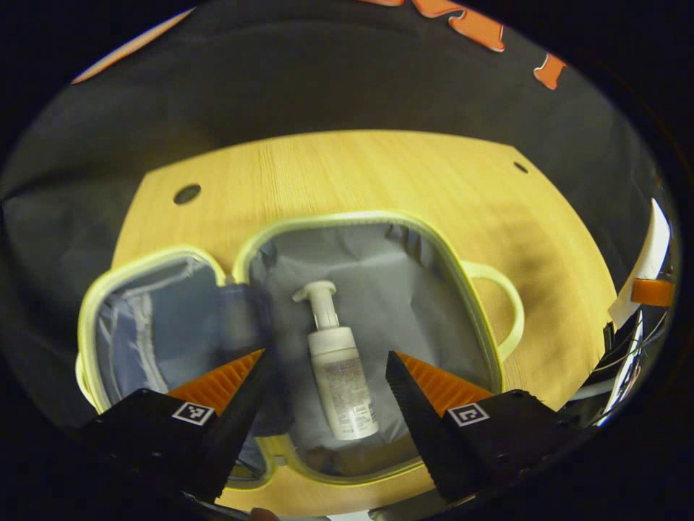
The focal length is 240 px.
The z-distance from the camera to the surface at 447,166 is 0.45 m.
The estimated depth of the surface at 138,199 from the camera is 0.35 m.
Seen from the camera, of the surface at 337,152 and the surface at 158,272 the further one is the surface at 337,152.
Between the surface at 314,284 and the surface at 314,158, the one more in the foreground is the surface at 314,284.
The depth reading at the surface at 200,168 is 0.40 m.
